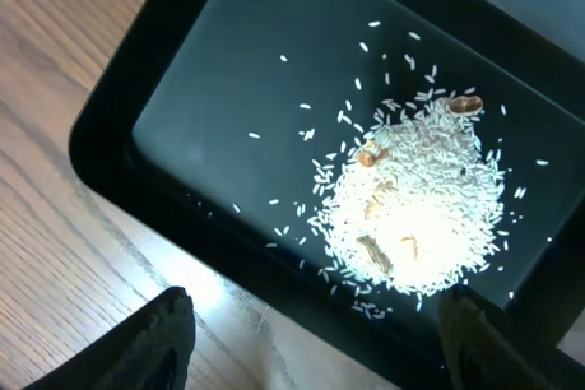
### What's the left/right, up/down, in/out move that gets the jaws onto the black tray seen at (221, 72)?
a: left 0.054 m; up 0.011 m; forward 0.174 m
b: right 0.054 m; up 0.011 m; forward 0.174 m
a

